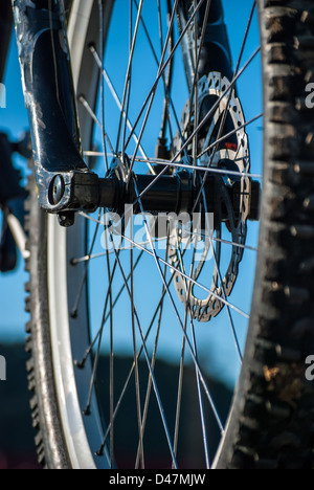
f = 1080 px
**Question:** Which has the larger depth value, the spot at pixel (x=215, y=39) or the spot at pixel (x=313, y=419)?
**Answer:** I think the spot at pixel (x=215, y=39).

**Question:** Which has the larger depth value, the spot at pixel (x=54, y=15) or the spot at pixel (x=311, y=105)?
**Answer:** I think the spot at pixel (x=54, y=15).

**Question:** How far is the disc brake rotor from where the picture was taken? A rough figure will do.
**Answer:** Approximately 717 mm.

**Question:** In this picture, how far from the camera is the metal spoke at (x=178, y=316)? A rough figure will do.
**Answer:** It's roughly 714 mm from the lens.

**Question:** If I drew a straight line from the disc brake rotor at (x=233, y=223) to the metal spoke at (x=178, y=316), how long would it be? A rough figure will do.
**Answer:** Best guess: 72 mm.

